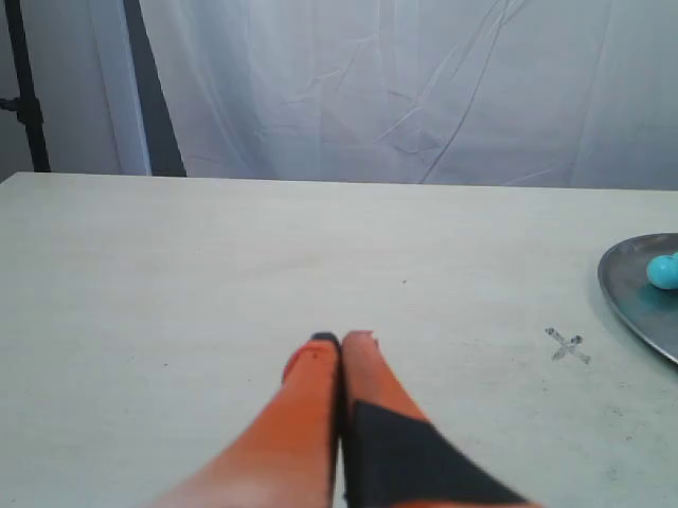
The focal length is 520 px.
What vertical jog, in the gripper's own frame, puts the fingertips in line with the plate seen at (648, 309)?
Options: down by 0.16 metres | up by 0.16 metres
down by 0.16 metres
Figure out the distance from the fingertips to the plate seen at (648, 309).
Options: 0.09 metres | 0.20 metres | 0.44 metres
0.44 metres
